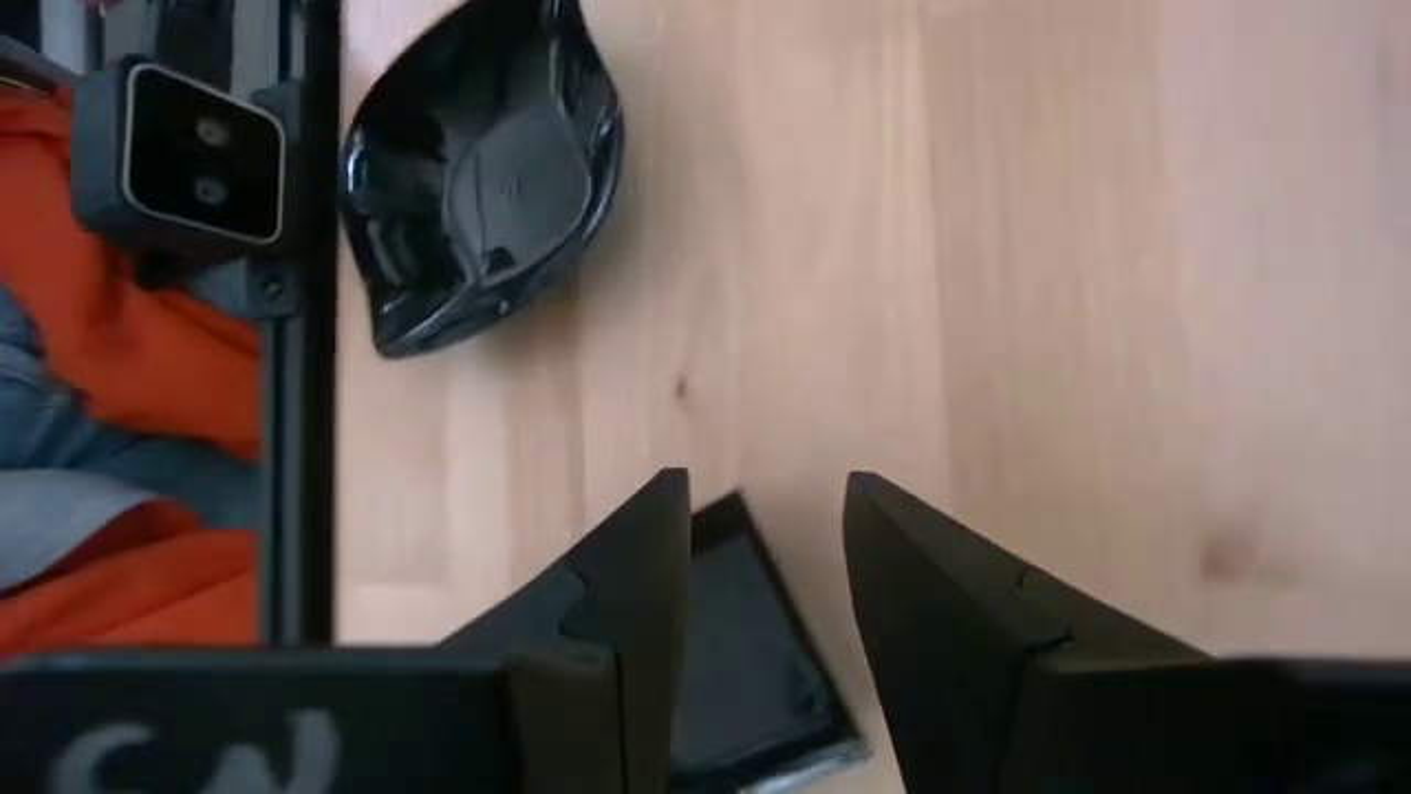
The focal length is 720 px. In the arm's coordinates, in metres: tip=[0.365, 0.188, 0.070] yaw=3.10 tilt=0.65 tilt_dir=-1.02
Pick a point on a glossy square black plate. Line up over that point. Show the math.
Glossy square black plate: at (750, 660)
Going straight down, the gripper lands at: (851, 513)
Offset right in the picture ≈ -0.024 m
Offset up in the picture ≈ -0.034 m
Picture right, in the arm's axes = (cos(yaw), sin(yaw)) = (cos(3.10), sin(3.10)) = (-0.999, 0.042)
Picture up, in the arm's axes = (-sin(yaw), cos(yaw)) = (-0.042, -0.999)
Move = offset right × picture right + offset up × picture up = -0.024 × (-0.999, 0.042) + (-0.034) × (-0.042, -0.999) = (0.025, 0.033) m
Target = tip + move = (0.365, 0.188) + (0.025, 0.033) = (0.390, 0.221) m
Distance to move = √(0.025² + 0.033²) = 0.041 m
Lined up before the move (within 0.02 m)? 0.041 ≥ 0.02, so no
